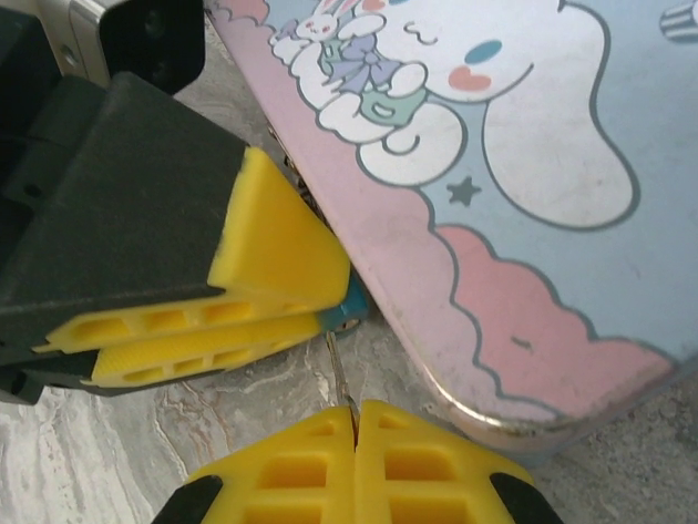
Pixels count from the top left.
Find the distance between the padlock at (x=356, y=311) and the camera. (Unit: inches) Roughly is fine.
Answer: Approx. 5 inches
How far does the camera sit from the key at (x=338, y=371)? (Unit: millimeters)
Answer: Approx. 143 millimeters
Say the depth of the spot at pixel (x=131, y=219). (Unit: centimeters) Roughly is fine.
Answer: Approx. 8 centimeters
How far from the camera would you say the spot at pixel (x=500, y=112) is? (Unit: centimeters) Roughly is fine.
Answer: Approx. 8 centimeters
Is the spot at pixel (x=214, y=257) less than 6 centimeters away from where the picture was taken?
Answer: No
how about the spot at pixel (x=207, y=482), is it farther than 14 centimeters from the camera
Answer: No
